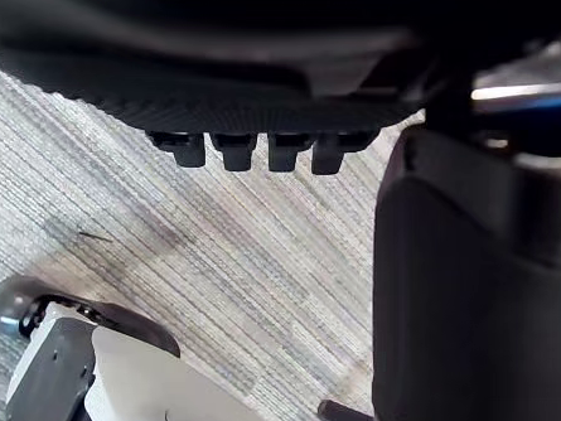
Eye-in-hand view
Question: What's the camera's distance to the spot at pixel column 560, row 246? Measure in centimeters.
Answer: 5.1 cm

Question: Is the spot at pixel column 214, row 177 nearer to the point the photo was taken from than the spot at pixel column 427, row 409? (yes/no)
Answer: no

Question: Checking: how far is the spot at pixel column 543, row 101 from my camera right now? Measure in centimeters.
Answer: 5.4 cm

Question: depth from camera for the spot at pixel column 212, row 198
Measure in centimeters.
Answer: 44.7 cm

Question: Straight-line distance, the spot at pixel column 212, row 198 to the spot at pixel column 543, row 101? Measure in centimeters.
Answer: 41.1 cm

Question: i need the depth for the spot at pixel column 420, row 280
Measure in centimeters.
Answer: 6.9 cm

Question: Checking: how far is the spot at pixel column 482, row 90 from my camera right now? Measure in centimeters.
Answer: 5.6 cm

